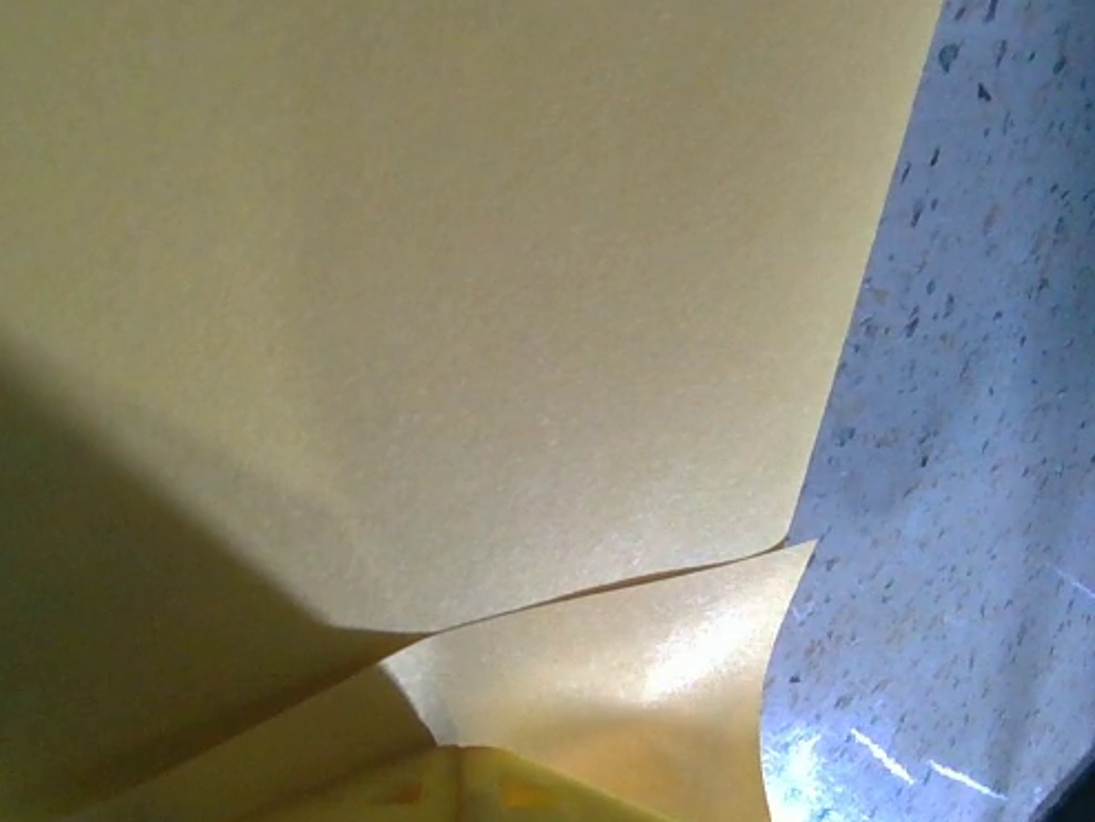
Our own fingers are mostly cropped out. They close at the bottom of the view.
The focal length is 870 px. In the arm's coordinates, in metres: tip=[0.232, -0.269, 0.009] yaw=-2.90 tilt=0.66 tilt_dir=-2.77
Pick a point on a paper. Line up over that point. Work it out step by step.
Paper: at (402, 280)
Where the gripper would land: (449, 788)
Gap right in the image: about -0.005 m
Gap up in the image: about 0.056 m
Image right, in the arm's axes = (cos(yaw), sin(yaw)) = (cos(-2.90), sin(-2.90)) = (-0.971, -0.239)
Image up, in the arm's axes = (-sin(yaw), cos(yaw)) = (0.239, -0.971)
Move = gap right * image right + gap up * image up = -0.005 * (-0.971, -0.239) + 0.056 * (0.239, -0.971) = (0.018, -0.053) m
Target = tip + move = (0.232, -0.269) + (0.018, -0.053) = (0.250, -0.322) m
Distance to move = sqrt(0.018^2 + (-0.053)^2) = 0.056 m
Lined up already (within 0.02 m)? 0.056 >= 0.02, so no
